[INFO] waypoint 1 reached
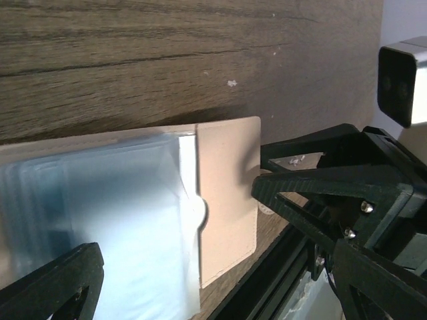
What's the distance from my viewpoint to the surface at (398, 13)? Roughly 496 millimetres
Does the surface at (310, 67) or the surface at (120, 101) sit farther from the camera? The surface at (310, 67)
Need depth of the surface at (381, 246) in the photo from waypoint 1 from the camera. Roughly 151 millimetres
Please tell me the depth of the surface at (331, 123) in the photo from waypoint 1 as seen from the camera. Roughly 339 millimetres
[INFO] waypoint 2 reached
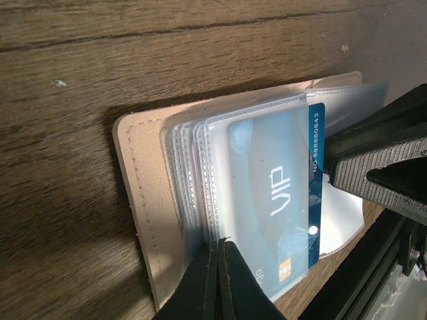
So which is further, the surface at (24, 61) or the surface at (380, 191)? The surface at (380, 191)
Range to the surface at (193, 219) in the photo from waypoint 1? Roughly 145 millimetres
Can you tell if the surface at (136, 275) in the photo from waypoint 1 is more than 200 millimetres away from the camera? No
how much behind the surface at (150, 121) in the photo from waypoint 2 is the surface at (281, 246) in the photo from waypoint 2 Roughly 39 millimetres
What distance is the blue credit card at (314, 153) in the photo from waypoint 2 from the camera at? Roughly 119 millimetres
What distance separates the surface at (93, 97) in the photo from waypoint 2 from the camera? Roughly 71 millimetres
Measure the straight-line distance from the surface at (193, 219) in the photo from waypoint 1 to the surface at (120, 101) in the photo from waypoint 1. Roughly 72 millimetres
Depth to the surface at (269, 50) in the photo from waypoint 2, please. Roughly 112 millimetres
